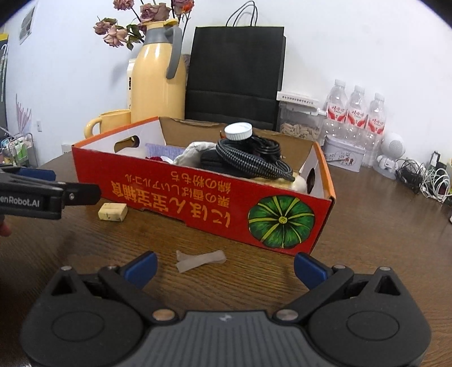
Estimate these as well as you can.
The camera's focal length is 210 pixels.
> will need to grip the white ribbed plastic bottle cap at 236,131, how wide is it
roughly 2.9 centimetres
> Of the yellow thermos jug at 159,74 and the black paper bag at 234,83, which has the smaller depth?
The yellow thermos jug is the nearer one.
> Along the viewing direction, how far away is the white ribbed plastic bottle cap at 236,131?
Roughly 21.4 centimetres from the viewpoint.
